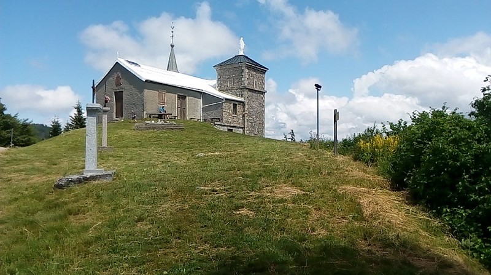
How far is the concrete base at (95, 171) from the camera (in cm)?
762.1
